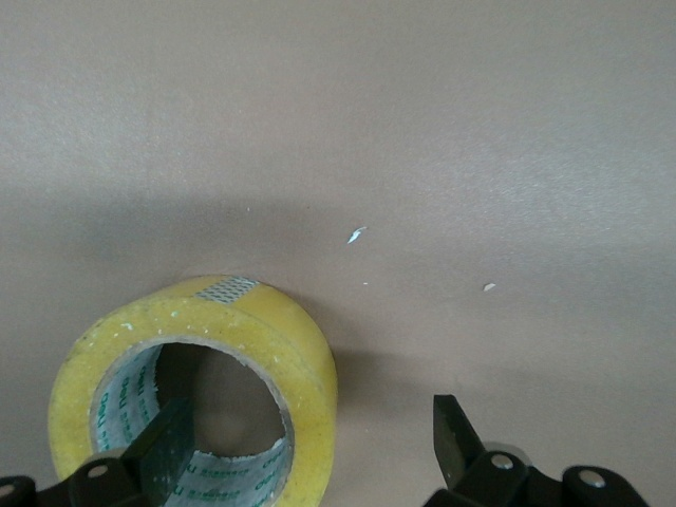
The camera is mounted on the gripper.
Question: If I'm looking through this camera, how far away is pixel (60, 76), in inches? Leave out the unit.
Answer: 7.3

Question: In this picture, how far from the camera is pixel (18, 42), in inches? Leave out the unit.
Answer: 7.3

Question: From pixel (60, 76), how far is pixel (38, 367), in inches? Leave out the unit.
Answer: 5.5

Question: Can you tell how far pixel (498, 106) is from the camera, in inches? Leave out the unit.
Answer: 7.0

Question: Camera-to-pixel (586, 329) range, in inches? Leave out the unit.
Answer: 7.4

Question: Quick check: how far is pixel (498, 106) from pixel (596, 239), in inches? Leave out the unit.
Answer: 2.9

